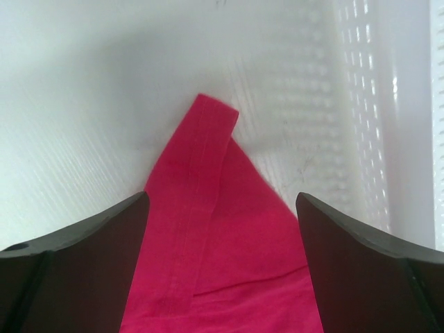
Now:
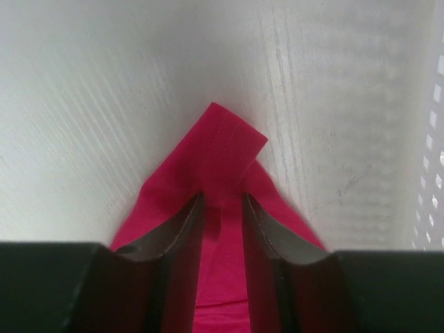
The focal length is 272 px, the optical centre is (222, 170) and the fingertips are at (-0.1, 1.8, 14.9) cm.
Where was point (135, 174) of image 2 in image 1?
[138, 168]
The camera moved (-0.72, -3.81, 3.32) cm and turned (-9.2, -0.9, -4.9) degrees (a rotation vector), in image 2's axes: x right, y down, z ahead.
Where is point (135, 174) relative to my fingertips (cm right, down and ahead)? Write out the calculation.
Same point in image 1: (138, 168)
Lens distortion: small
Corrected for the turn = (138, 168) rotated by (9.2, 0.9, 4.9) degrees = (144, 117)
Parallax in y = 117 - 174 = -57 px
Pixels from centre = 117 - 170 = -53 px
Depth = (focal length · move down - pixels from centre · move ahead) / parallax = (272 · (-3.81) - (-53) · 3.32) / (-57) = (-1036.32 - (-175.96)) / (-57) = -860.36 / (-57) = 15.1 cm
Right of the camera = (x - centre x) · depth / focal length = (135 - 222) · 15.1 / 272 = -4.8 cm
Down from the camera = (y - centre y) · depth / focal length = (174 - 170) · 15.1 / 272 = 0.2 cm
From the fingertips = (right, down, depth) - fingertips = (-4.8, 0.2, 15.1) - (-0.1, 1.8, 14.9) = (-4.7, -1.6, 0.2) cm
If I closed now, would that point be between the fingertips? maybe
